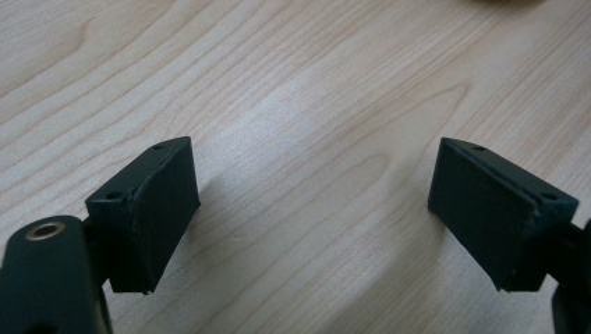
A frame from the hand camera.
**What's the camera's distance to the point at (548, 98)? Answer in mm.**
127

**Estimate depth: the point at (417, 139). Answer in mm.**
119

**Tell me the distance from the viewpoint to the point at (218, 302). Answer in mm.**
96

**what depth is the point at (254, 125) at
Answer in mm.**
121

**What's the camera's distance to the point at (459, 61)? Answer in mm.**
135

